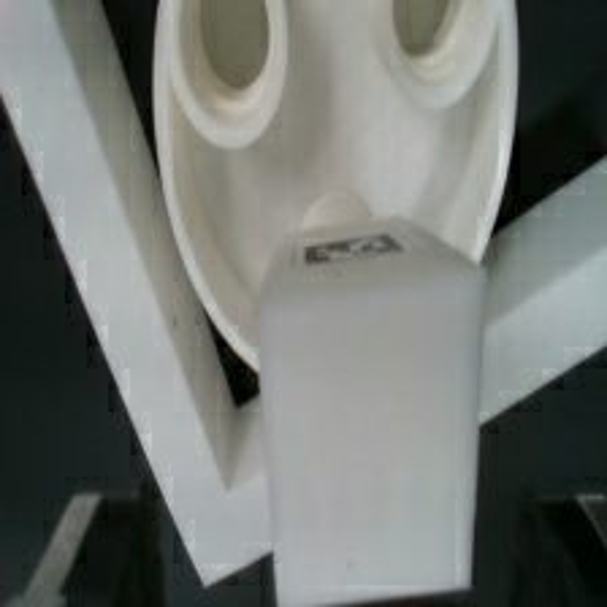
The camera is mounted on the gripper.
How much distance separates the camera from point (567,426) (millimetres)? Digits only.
183
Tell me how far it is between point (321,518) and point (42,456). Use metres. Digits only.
0.151
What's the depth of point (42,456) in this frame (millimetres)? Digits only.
176
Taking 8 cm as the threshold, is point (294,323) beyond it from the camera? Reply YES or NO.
NO
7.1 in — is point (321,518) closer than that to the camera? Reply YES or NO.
YES
